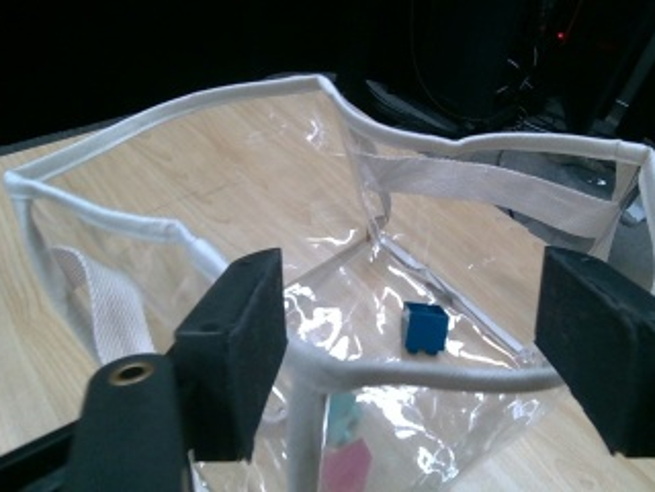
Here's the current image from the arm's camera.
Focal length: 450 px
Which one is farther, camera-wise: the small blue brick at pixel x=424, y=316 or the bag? the bag
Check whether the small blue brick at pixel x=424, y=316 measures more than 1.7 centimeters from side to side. yes
